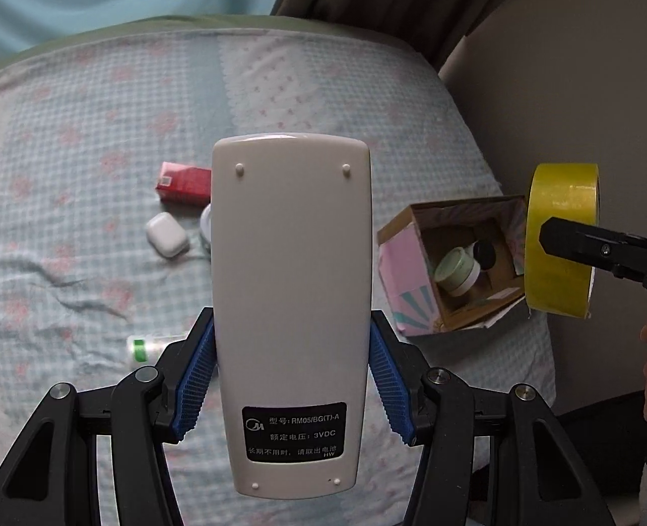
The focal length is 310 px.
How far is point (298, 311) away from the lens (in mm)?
103

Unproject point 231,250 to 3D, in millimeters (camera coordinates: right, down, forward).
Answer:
(-30, -4, 99)

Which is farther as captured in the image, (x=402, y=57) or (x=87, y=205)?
(x=402, y=57)

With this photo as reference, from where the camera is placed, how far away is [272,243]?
0.327 feet

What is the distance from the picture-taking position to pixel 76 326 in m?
0.294

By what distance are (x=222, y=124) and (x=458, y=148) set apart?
50.9cm

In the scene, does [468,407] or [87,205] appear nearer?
[468,407]

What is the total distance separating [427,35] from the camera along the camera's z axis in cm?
74.1

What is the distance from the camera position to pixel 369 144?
52.8 cm

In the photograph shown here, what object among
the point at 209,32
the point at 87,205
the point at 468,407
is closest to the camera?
the point at 468,407

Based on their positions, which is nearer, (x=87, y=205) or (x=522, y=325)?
(x=87, y=205)

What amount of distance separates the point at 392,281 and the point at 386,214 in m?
0.116

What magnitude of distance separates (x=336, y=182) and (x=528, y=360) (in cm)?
64.0

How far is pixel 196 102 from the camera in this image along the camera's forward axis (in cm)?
43.6

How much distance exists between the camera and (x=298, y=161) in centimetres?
9.8

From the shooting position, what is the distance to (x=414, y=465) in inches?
15.18

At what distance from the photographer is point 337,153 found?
0.101 meters

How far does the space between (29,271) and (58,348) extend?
0.376ft

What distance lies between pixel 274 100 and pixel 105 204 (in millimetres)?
333

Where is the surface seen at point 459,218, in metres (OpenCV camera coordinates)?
(0.238, -0.073, 0.502)

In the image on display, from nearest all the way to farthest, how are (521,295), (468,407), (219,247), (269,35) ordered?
(468,407)
(219,247)
(521,295)
(269,35)

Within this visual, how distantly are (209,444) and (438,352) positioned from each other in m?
0.355

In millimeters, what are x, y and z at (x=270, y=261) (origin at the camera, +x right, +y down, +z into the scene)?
(-17, 0, 100)
